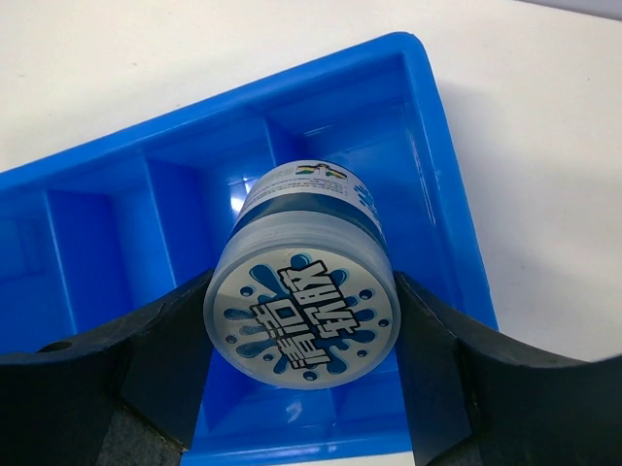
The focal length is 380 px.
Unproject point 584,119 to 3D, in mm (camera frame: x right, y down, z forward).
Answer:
(166, -69, 236)

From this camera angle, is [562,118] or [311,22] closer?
[562,118]

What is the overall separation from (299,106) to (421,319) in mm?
151

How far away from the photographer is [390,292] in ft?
0.38

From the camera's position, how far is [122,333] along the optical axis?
0.274 feet

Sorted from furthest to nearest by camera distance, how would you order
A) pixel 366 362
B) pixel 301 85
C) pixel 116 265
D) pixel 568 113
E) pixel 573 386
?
1. pixel 116 265
2. pixel 568 113
3. pixel 301 85
4. pixel 366 362
5. pixel 573 386

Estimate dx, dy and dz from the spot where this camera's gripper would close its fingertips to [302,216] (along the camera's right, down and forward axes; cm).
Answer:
(0.1, -2.3, -3.1)

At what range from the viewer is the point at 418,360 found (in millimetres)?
112

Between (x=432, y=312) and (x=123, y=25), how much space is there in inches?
13.39

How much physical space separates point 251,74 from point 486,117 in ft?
0.56

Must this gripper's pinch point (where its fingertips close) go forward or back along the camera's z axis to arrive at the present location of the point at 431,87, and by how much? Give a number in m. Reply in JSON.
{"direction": "forward", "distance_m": 0.026}

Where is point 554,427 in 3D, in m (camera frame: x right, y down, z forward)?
(0.033, 0.027, 0.052)

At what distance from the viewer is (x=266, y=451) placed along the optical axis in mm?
205

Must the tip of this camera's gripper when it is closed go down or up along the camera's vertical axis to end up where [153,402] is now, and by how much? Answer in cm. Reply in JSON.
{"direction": "down", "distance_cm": 2.3}

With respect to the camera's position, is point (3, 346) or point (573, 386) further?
point (3, 346)

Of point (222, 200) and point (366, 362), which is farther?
point (222, 200)

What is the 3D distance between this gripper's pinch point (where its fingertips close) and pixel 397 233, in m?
0.13

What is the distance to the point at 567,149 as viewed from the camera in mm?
238

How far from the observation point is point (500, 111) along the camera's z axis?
0.25m

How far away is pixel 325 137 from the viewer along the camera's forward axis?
0.26 m

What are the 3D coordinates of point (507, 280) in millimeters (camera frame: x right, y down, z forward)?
(123, 32, 247)

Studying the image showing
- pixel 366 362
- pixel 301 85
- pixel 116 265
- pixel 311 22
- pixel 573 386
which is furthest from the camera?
pixel 116 265

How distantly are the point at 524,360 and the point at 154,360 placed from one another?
81 millimetres

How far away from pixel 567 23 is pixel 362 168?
0.16 meters

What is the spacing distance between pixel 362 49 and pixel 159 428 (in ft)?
0.58

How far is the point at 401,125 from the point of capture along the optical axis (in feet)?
0.83

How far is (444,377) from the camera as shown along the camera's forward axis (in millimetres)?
89
